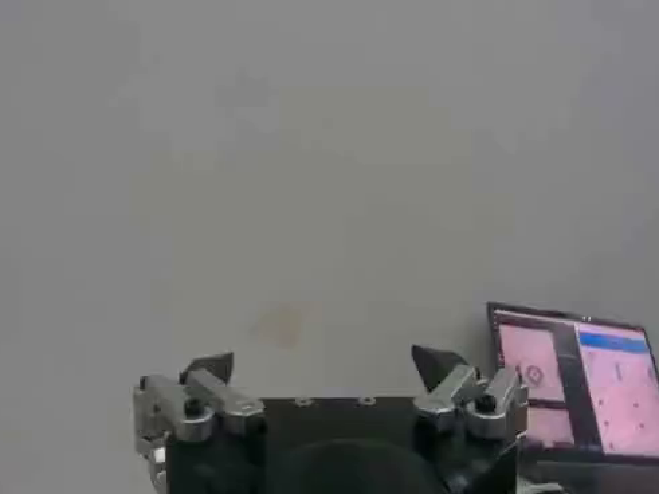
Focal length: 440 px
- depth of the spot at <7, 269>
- 595mm
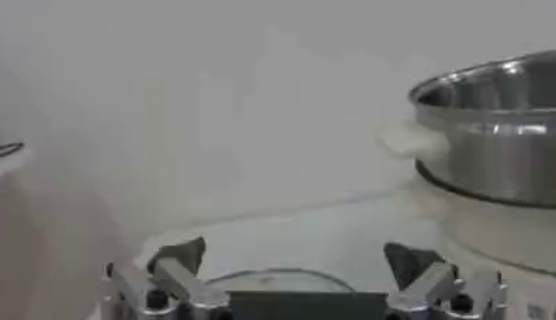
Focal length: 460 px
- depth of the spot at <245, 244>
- 739mm
